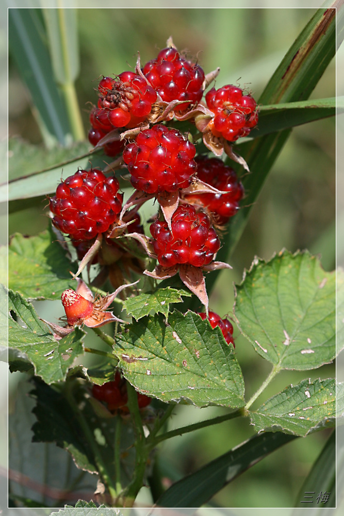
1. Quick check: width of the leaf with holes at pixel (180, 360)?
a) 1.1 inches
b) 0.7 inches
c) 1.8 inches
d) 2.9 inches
b) 0.7 inches
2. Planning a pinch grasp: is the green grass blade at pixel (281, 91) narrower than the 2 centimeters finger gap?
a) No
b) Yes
b) Yes
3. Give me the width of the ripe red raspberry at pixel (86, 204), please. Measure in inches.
0.6 inches
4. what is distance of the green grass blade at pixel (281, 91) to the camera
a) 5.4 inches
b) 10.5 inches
a) 5.4 inches
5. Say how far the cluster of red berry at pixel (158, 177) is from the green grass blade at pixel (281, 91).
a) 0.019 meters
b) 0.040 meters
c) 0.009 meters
b) 0.040 meters
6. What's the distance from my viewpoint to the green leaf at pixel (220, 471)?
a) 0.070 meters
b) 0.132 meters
b) 0.132 meters
